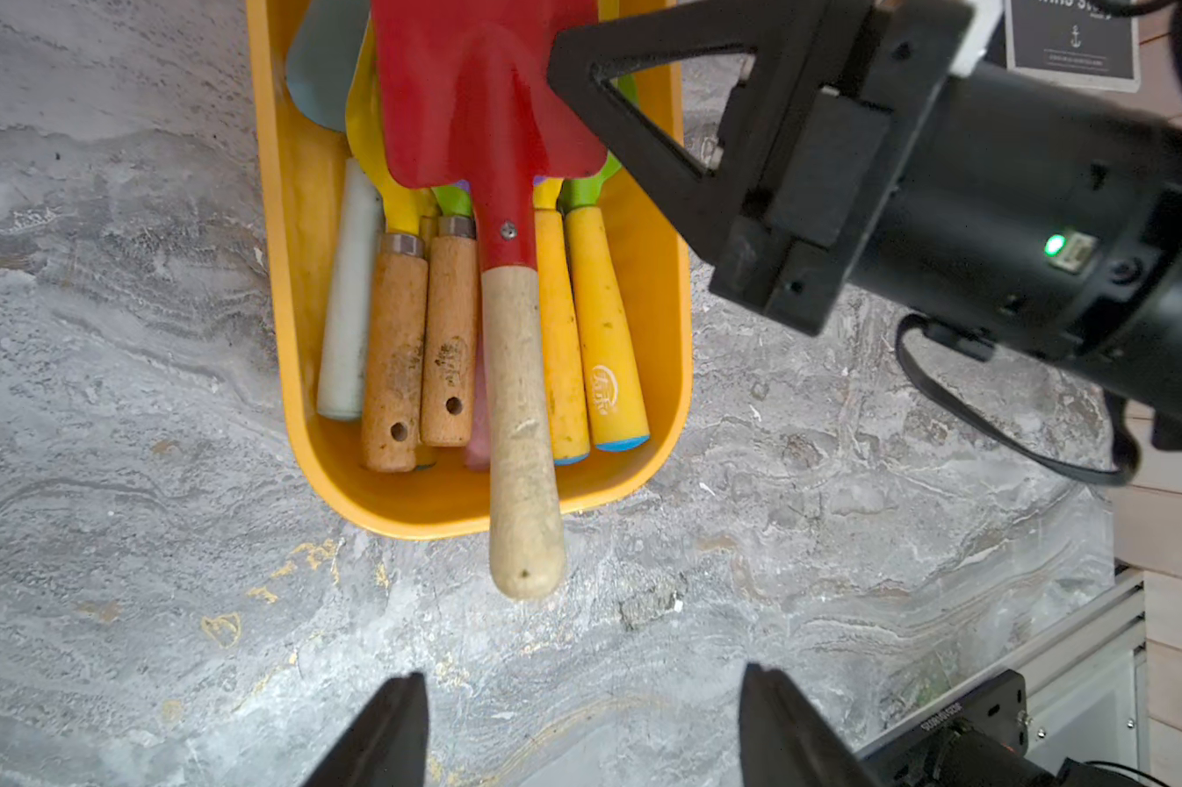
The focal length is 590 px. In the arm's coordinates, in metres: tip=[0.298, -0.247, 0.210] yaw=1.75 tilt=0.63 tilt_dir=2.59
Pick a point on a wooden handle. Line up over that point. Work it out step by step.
Wooden handle: pixel (525, 533)
Going straight down, the gripper lands at: (414, 495)
Offset right in the picture ~ 0.014 m
Offset up in the picture ~ 0.006 m, ignoring height (the point only appears below the landing spot because of the viewpoint)
Picture right, in the arm's axes = (cos(yaw), sin(yaw)) = (cos(1.75), sin(1.75)) = (-0.178, 0.984)
Picture up, in the arm's axes = (-sin(yaw), cos(yaw)) = (-0.984, -0.178)
Move = offset right * picture right + offset up * picture up = 0.014 * (-0.178, 0.984) + 0.006 * (-0.984, -0.178) = (-0.008, 0.013) m
Target = tip + move = (0.298, -0.247) + (-0.008, 0.013) = (0.290, -0.234) m
Distance to move = sqrt((-0.008)**2 + 0.013**2) = 0.015 m
Lined up to begin with (within 0.02 m)? 0.015 < 0.02, so yes
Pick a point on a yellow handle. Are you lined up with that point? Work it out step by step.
Yellow handle: pixel (608, 346)
Going straight down, the gripper lands at: (414, 495)
Offset right in the picture ~ 0.081 m
Offset up in the picture ~ 0.053 m
Picture right, in the arm's axes = (cos(yaw), sin(yaw)) = (cos(1.75), sin(1.75)) = (-0.178, 0.984)
Picture up, in the arm's axes = (-sin(yaw), cos(yaw)) = (-0.984, -0.178)
Move = offset right * picture right + offset up * picture up = 0.081 * (-0.178, 0.984) + 0.053 * (-0.984, -0.178) = (-0.067, 0.070) m
Target = tip + move = (0.298, -0.247) + (-0.067, 0.070) = (0.231, -0.177) m
Distance to move = sqrt((-0.067)**2 + 0.070**2) = 0.097 m
Lined up (within 0.02 m)? 0.097 >= 0.02, so no
